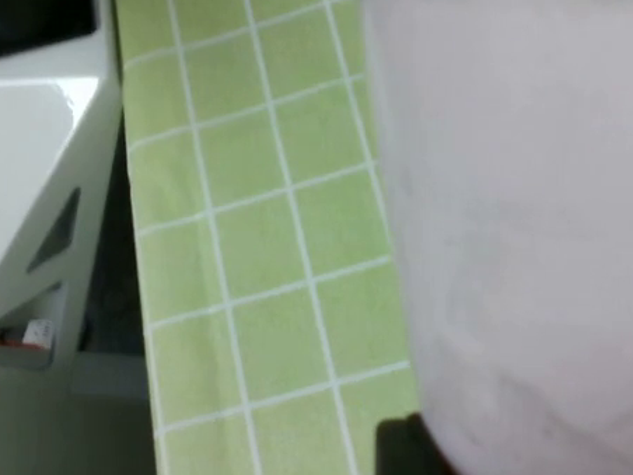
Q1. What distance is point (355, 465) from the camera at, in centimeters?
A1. ~35.6 centimeters.

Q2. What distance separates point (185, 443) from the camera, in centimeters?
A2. ~37.5 centimeters.

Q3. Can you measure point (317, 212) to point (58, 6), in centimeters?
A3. ~19.3 centimeters.

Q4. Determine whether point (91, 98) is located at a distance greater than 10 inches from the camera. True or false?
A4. True.

